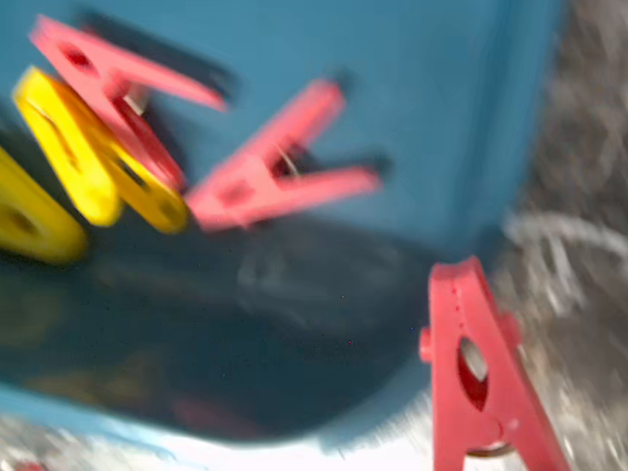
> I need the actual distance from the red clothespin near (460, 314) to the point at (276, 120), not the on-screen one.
approx. 10.7 cm
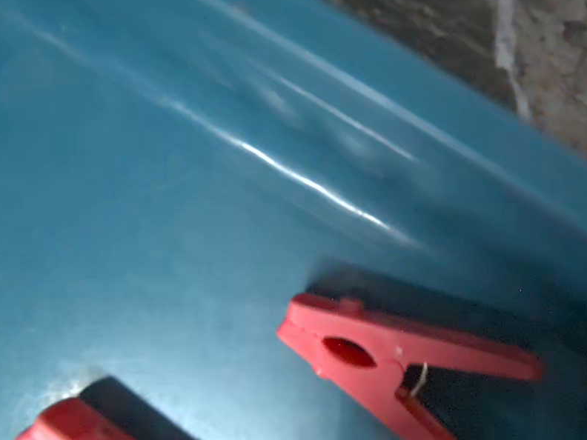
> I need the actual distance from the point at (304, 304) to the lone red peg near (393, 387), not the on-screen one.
approx. 2.5 cm
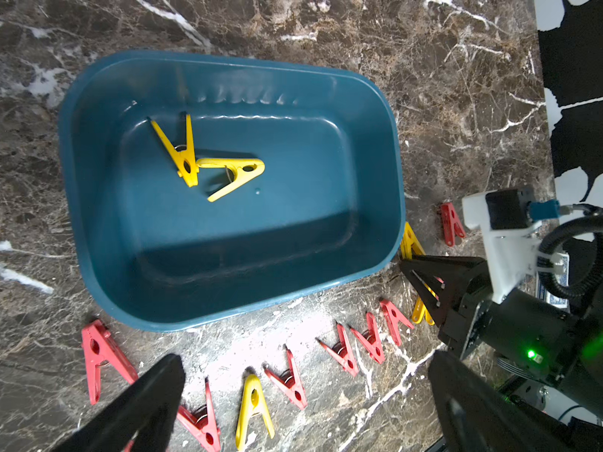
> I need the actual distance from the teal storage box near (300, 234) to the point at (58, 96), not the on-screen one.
approx. 22.0 cm
